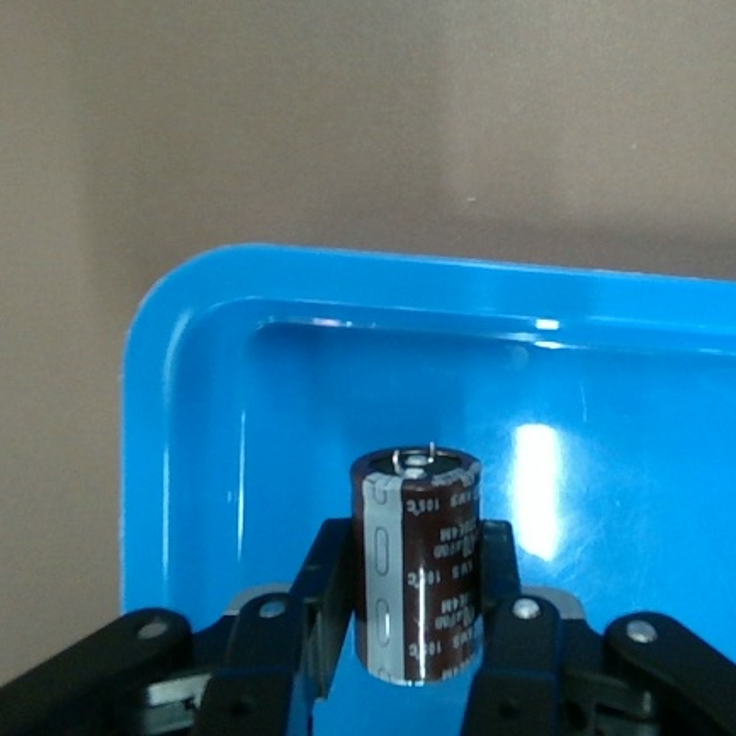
To grasp the electrolytic capacitor at column 418, row 517, the gripper must open about 0.03 m.
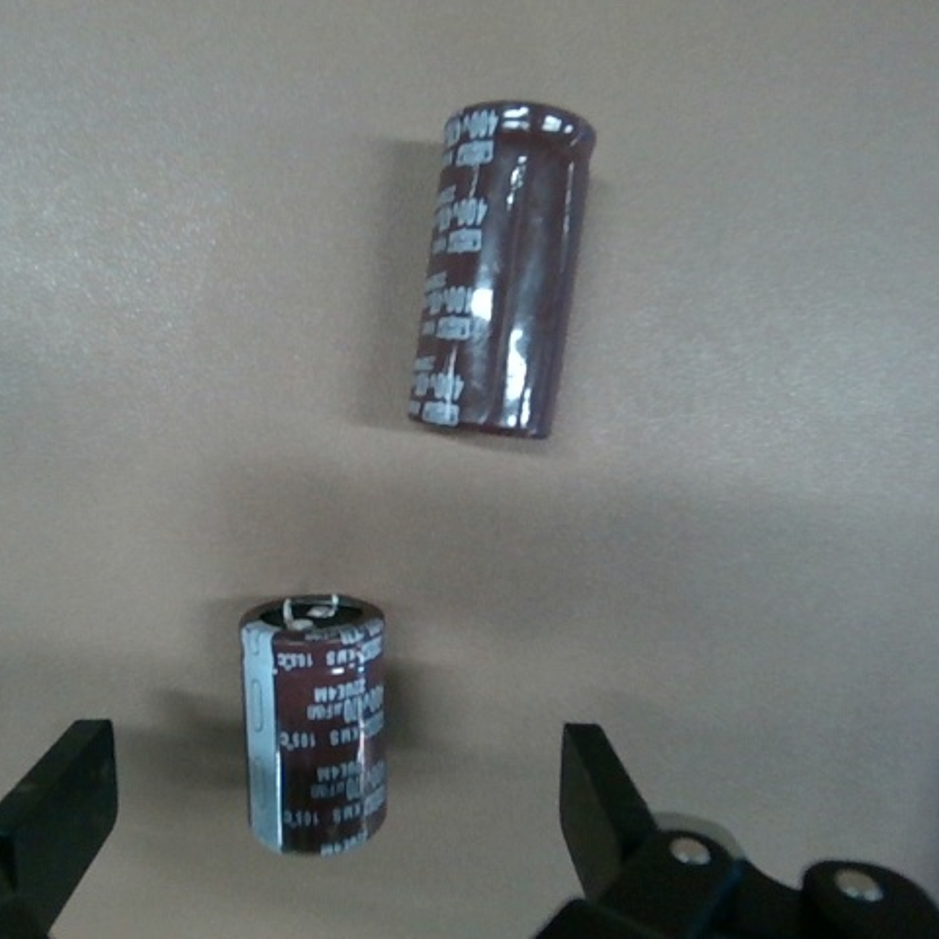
To grasp the longer maroon capacitor at column 497, row 268, the gripper must open about 0.03 m.
